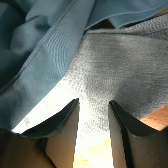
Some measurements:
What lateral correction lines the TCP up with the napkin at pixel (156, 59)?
47 millimetres right
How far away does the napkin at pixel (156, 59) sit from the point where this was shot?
112 millimetres
